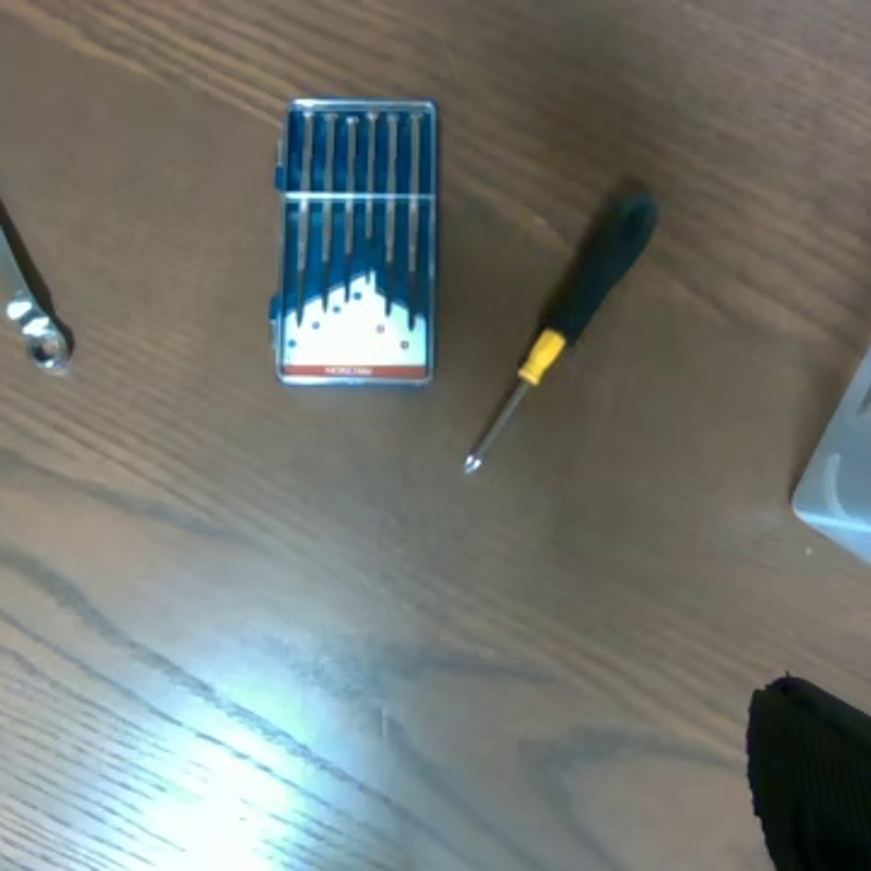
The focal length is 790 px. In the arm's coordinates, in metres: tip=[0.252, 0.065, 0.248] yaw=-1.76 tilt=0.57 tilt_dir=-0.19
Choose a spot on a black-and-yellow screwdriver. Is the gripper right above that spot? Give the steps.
Black-and-yellow screwdriver: pixel (623, 228)
Where the gripper would land: (363, 578)
Offset right in the picture ≈ 0.120 m
Offset up in the picture ≈ 0.162 m
Picture right, in the arm's axes = (cos(yaw), sin(yaw)) = (cos(-1.76), sin(-1.76)) = (-0.188, -0.982)
Picture up, in the arm's axes = (-sin(yaw), cos(yaw)) = (0.982, -0.188)
Move = offset right · picture right + offset up · picture up = 0.120 · (-0.188, -0.982) + 0.162 · (0.982, -0.188) = (0.137, -0.148) m
New position = tip + move = (0.252, 0.065) + (0.137, -0.148) = (0.389, -0.083) m
Distance to move = √(0.137² + (-0.148)²) = 0.202 m
Lined up (within 0.02 m)? 0.202 ≥ 0.02, so no
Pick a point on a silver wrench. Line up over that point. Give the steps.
Silver wrench: pixel (49, 342)
Where the gripper would land: (363, 578)
Offset right in the picture ≈ -0.146 m
Offset up in the picture ≈ 0.107 m
Picture right, in the arm's axes = (cos(yaw), sin(yaw)) = (cos(-1.76), sin(-1.76)) = (-0.188, -0.982)
Picture up, in the arm's axes = (-sin(yaw), cos(yaw)) = (0.982, -0.188)
Move = offset right · picture right + offset up · picture up = -0.146 · (-0.188, -0.982) + 0.107 · (0.982, -0.188) = (0.133, 0.123) m
New position = tip + move = (0.252, 0.065) + (0.133, 0.123) = (0.385, 0.188) m
Distance to move = √(0.133² + 0.123²) = 0.181 m
Lined up before moving (within 0.02 m)? 0.181 ≥ 0.02, so no
